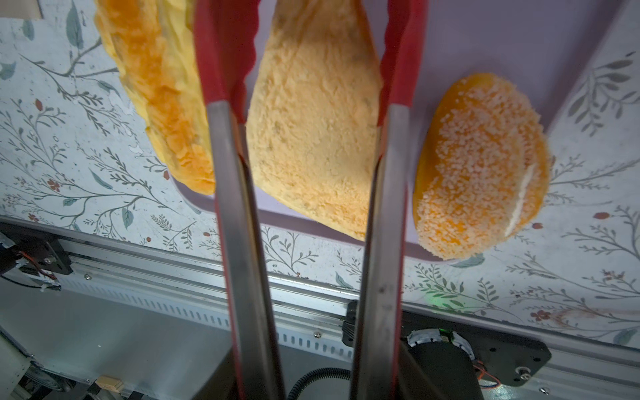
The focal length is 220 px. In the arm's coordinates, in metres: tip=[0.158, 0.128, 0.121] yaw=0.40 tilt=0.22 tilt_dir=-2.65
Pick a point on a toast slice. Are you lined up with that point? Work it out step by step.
Toast slice: pixel (311, 131)
Spot straight below the gripper: (337, 224)
Error right in the image ~ -0.016 m
Error up in the image ~ 0.061 m
Image right, in the arm's axes = (cos(yaw), sin(yaw)) = (cos(0.40), sin(0.40)) = (0.921, 0.389)
Image up, in the arm's axes = (-sin(yaw), cos(yaw)) = (-0.389, 0.921)
Move = error right * image right + error up * image up = -0.016 * (0.921, 0.389) + 0.061 * (-0.389, 0.921) = (-0.038, 0.050) m
Target = tip + move = (0.158, 0.128) + (-0.038, 0.050) = (0.120, 0.178) m
Distance to move = sqrt((-0.038)**2 + 0.050**2) = 0.063 m
Lined up (within 0.02 m)? 0.063 >= 0.02, so no
